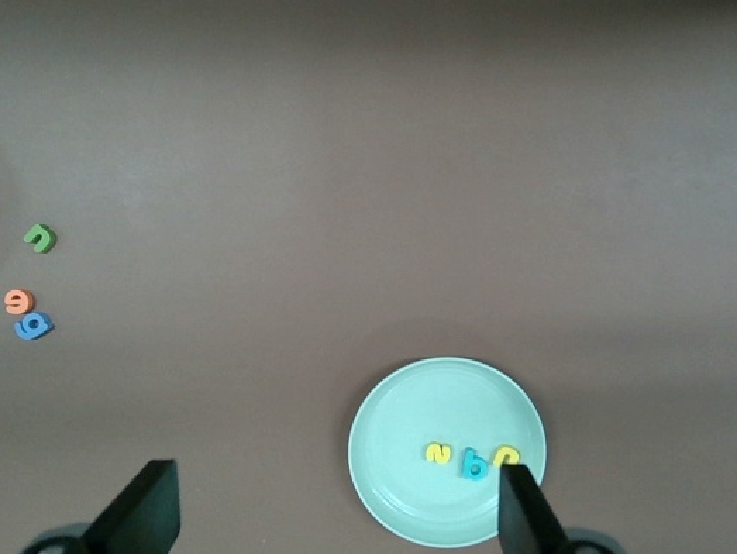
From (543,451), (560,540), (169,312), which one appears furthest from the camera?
(169,312)

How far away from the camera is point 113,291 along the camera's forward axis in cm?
57.2

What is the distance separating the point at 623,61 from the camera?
0.529 m

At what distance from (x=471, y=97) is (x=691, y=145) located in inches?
8.82

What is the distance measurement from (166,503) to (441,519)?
0.480 meters

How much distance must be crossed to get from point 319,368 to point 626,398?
1.046 ft

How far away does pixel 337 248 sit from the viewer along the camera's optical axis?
557 millimetres

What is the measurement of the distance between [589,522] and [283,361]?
36.3 cm

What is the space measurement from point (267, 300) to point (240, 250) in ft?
0.193

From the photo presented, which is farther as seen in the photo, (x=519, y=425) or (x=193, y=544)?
(x=193, y=544)

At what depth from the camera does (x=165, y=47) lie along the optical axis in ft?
1.803

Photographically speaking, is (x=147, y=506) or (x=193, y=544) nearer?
(x=147, y=506)

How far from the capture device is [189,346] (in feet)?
1.879

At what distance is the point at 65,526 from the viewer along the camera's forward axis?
596 millimetres

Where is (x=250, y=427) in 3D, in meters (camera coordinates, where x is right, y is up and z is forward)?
(-0.125, -0.159, 0.576)

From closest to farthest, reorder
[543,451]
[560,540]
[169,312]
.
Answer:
[560,540] → [543,451] → [169,312]

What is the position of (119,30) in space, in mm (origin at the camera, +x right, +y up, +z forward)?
(-252, 249, 551)

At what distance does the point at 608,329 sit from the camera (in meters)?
0.550

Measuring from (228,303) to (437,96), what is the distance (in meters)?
0.298

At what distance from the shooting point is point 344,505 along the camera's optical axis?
0.578m

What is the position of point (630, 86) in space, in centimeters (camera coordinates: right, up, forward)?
(25.9, 18.8, 53.1)

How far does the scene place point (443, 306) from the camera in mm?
556

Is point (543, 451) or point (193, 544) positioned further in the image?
point (193, 544)
